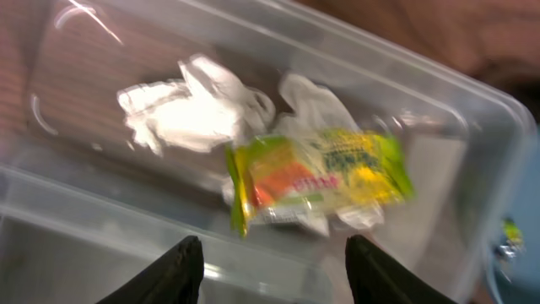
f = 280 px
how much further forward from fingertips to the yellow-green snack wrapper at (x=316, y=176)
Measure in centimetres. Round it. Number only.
9
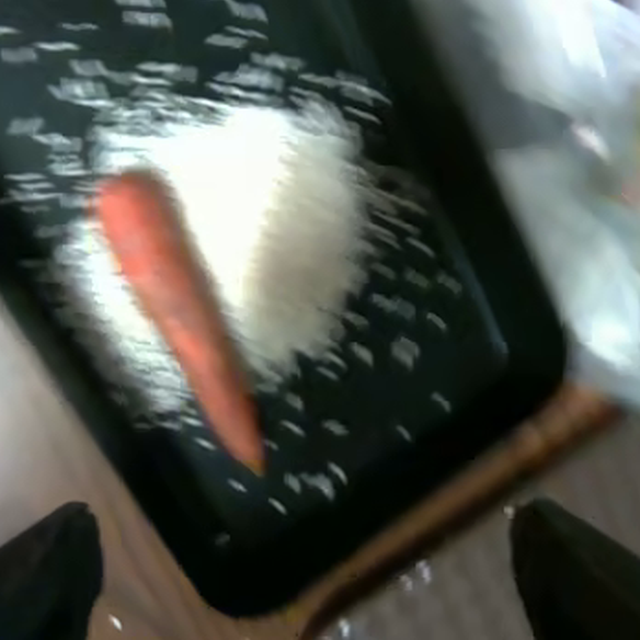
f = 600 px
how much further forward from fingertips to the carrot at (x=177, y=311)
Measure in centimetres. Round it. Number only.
14
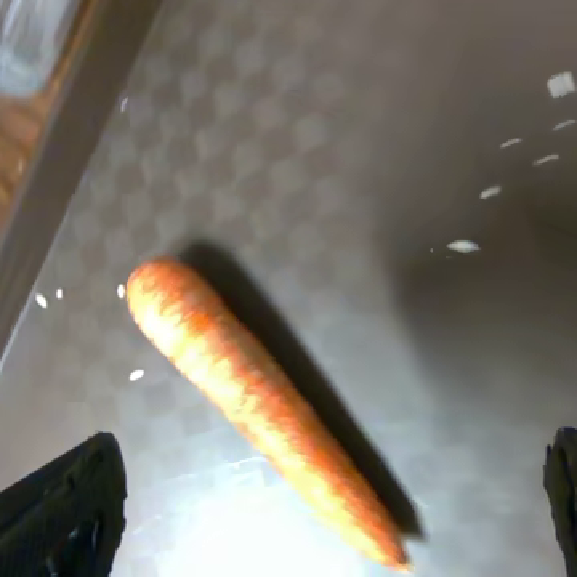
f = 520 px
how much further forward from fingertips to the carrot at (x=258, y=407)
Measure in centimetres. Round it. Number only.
6
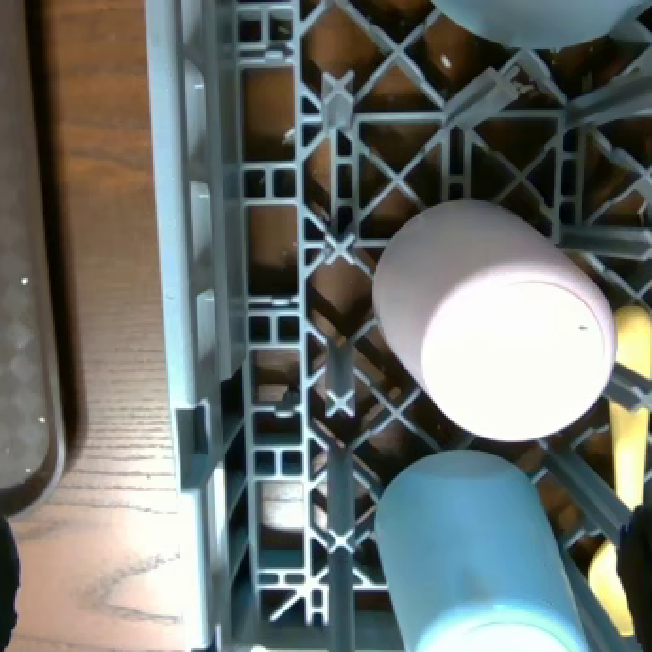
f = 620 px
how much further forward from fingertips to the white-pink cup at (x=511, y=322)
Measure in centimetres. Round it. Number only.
9
